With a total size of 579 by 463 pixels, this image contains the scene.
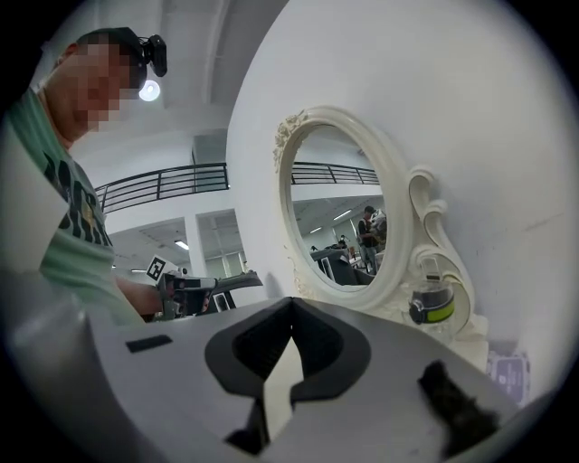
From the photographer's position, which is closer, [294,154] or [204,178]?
[294,154]

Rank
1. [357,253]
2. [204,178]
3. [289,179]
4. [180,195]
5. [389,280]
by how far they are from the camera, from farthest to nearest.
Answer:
[204,178] → [180,195] → [289,179] → [357,253] → [389,280]

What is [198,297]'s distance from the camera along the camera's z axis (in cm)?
28.8

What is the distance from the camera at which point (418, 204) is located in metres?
0.176

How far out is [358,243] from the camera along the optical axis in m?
0.350

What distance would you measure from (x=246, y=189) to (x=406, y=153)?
1391mm

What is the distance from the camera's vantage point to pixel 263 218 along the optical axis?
998mm

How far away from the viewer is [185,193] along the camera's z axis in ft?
8.341

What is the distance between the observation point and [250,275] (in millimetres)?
1031

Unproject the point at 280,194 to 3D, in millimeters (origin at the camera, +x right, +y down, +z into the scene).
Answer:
(-55, -176, 628)

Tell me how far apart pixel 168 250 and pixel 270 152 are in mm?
5225

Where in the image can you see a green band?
[440,313]

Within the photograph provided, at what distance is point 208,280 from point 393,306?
1.419 feet

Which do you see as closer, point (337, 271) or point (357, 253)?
point (357, 253)

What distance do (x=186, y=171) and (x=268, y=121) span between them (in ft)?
10.782

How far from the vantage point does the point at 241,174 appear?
1480mm

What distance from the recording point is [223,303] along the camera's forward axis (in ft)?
2.543

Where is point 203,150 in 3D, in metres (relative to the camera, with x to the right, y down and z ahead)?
(-2.704, -2.478, 3.348)
